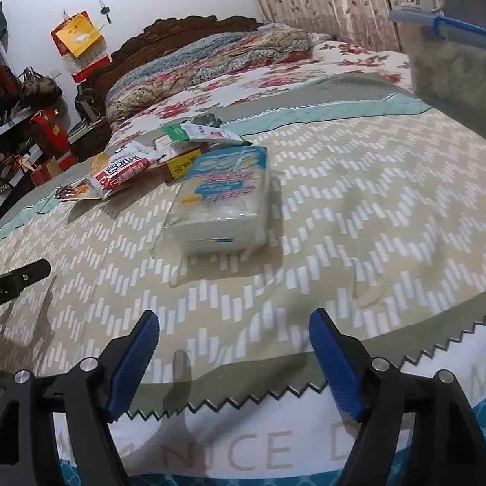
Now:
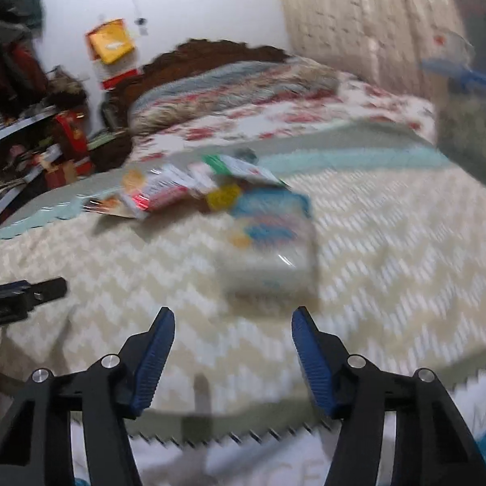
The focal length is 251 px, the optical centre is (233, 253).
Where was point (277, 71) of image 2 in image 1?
[249, 39]
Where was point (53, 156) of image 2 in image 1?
[35, 156]
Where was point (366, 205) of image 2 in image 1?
[334, 151]
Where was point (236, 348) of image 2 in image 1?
[195, 311]
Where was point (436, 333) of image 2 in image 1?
[420, 282]
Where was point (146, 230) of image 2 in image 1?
[115, 209]
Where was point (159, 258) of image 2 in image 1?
[126, 233]
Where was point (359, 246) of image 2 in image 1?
[325, 192]
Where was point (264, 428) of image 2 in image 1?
[222, 397]
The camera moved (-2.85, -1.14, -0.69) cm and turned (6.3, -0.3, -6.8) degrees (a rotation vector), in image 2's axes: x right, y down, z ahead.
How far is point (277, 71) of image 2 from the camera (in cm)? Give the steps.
Same point in image 1: (249, 39)
Lens distortion: too large to triangulate
Depth ≈ 144.5 cm
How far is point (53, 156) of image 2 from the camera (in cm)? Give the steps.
Same point in image 1: (35, 156)
Lens distortion: too large to triangulate
Depth ≈ 148.0 cm
